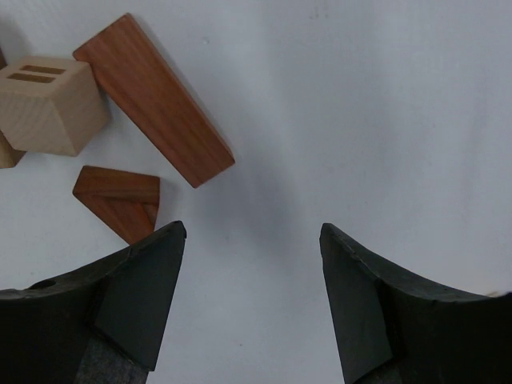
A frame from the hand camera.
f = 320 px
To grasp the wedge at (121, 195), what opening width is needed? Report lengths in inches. Something like 1.6 in.
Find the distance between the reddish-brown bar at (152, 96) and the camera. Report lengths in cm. Its depth is about 15.3 cm.
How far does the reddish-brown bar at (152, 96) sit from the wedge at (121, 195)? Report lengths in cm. Around 5.4 cm, point to point.
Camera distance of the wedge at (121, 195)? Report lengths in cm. 16.5 cm or so.
